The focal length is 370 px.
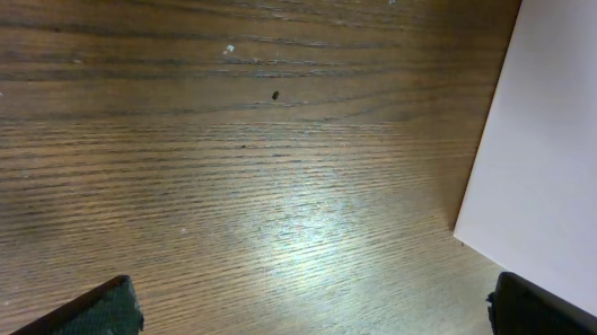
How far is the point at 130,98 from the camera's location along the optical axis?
0.335 ft

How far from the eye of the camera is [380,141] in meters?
0.155

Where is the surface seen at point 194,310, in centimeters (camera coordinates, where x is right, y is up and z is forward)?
(-3.9, -5.4, 14.0)

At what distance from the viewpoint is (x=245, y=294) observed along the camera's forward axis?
0.150 meters

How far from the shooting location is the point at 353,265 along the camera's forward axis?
0.581 feet

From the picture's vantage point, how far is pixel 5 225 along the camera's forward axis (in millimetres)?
99

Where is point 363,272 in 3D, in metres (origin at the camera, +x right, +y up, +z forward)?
(0.033, -0.053, 0.183)

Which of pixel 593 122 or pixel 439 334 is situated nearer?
pixel 593 122

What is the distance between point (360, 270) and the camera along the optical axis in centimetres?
18.1

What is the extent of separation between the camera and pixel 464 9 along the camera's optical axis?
150 millimetres

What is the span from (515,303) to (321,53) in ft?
0.305

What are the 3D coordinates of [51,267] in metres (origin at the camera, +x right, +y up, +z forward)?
(-0.071, -0.029, 0.109)

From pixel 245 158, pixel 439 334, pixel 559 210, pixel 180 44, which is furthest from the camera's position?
pixel 439 334

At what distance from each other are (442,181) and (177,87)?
140 mm

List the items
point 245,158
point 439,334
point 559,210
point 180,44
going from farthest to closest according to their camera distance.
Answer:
point 439,334, point 559,210, point 245,158, point 180,44

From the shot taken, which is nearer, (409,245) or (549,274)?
(549,274)

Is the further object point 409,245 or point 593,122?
point 409,245

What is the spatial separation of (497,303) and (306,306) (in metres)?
0.098

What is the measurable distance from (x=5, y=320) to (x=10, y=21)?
0.269 ft

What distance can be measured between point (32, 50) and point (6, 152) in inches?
1.03

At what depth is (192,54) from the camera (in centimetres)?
10.5

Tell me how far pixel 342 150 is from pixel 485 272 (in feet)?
0.597

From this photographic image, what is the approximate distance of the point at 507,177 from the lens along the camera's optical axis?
17.7 centimetres
